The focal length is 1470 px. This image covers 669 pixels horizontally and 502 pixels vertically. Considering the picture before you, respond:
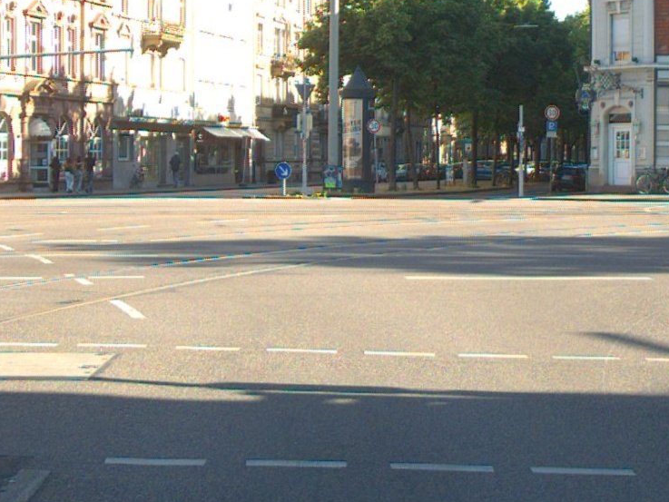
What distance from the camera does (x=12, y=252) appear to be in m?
20.0

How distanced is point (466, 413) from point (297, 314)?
4646 mm

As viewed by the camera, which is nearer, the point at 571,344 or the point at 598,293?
the point at 571,344

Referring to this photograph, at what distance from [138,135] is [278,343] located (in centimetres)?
6934

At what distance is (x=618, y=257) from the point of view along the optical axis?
19.9 metres

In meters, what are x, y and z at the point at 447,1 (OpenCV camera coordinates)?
(5.26, -11.04, 67.41)

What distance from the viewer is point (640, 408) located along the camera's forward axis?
8742mm

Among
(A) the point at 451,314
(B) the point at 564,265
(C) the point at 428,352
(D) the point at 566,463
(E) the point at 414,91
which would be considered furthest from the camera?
(E) the point at 414,91

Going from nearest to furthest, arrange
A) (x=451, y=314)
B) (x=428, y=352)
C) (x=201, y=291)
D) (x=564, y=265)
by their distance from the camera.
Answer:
(x=428, y=352), (x=451, y=314), (x=201, y=291), (x=564, y=265)

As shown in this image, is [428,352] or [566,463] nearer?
[566,463]

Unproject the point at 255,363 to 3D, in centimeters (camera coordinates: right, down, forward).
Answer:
(-54, 72, 1003)

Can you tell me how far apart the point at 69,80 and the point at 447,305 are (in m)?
59.9

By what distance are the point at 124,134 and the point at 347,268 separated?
61.7 m

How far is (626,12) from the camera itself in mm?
58364

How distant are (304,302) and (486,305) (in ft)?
5.68

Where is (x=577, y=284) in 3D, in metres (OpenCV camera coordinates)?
(2.69, 0.35, 16.24)

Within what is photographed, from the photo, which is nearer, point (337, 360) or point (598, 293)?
point (337, 360)

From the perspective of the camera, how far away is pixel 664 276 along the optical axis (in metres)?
17.3

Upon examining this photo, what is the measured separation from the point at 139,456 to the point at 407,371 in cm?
299

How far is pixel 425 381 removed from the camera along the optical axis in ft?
31.2

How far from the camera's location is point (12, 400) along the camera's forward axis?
8.39 m

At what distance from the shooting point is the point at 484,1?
229ft

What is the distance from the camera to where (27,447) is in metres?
7.26
